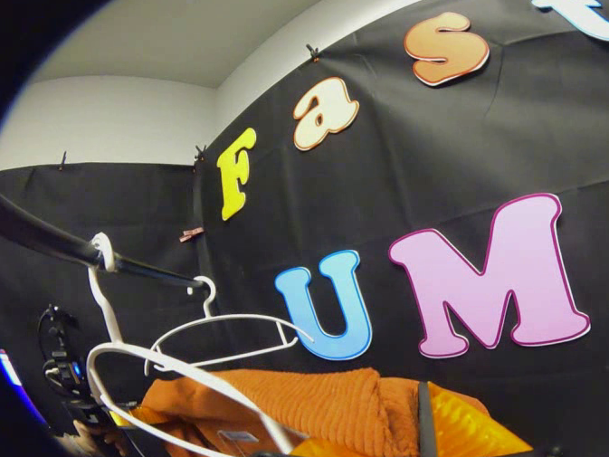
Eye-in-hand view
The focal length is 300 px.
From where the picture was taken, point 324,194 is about 70 cm away.
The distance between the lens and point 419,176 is 51 cm.
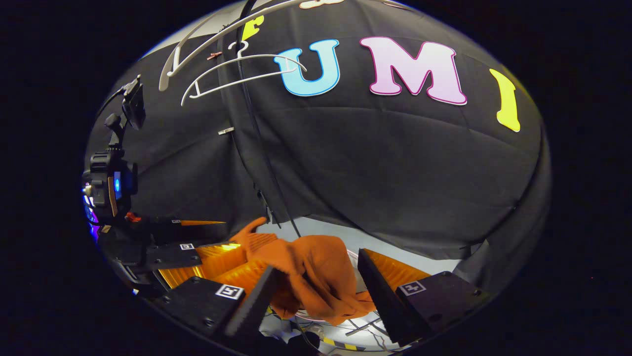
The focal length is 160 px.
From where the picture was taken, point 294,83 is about 54 cm away.
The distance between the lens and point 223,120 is 81 cm.
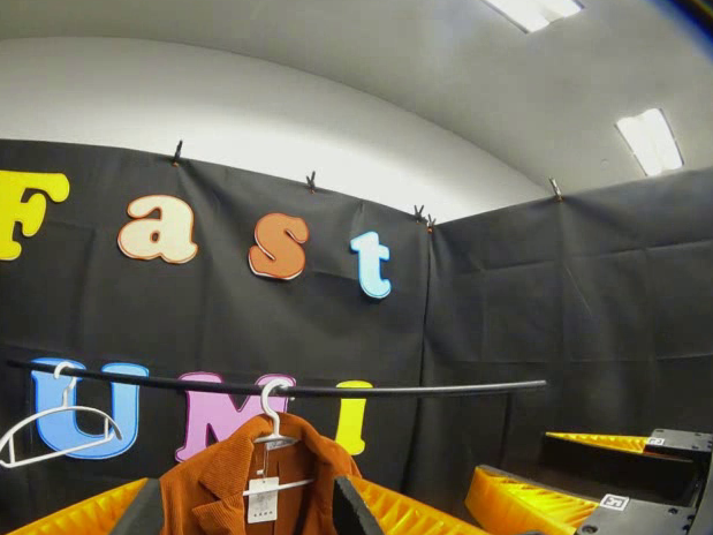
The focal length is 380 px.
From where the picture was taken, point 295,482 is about 48 cm away.
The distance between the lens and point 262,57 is 194 cm.
